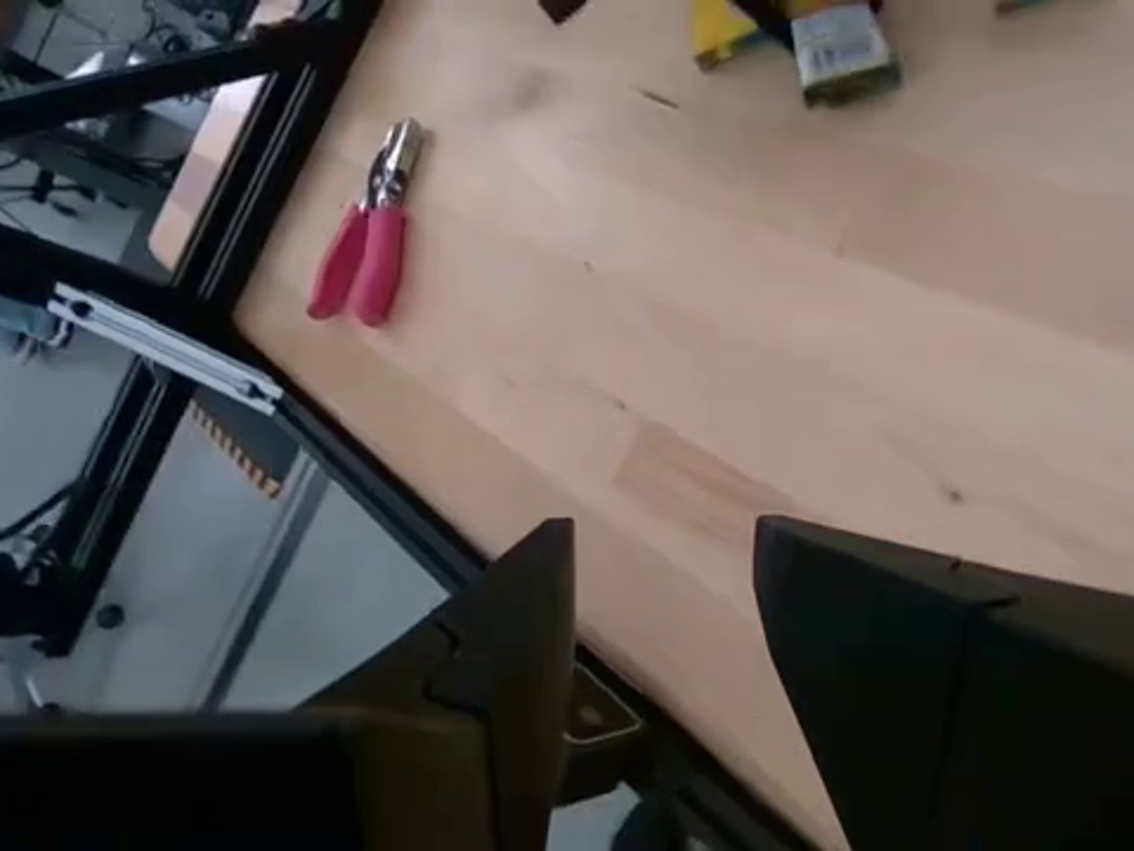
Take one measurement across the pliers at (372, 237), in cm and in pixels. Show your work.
True size: about 12.5 cm
Endpoints: (349, 307), (412, 119)
Size in pixels = sqrt((412 - 349)^2 + (307 - 119)^2) = 198 px
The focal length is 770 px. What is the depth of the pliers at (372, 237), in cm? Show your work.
Distance from the camera = focal length * true size / size in pixels = 770 * 12.5 / 198 = 48.6 cm
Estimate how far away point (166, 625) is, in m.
2.122
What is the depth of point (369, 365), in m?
0.463
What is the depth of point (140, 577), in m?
2.251
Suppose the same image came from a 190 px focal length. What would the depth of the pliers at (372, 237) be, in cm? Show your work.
Distance from the camera = focal length * true size / size in pixels = 190 * 12.5 / 198 = 12.0 cm
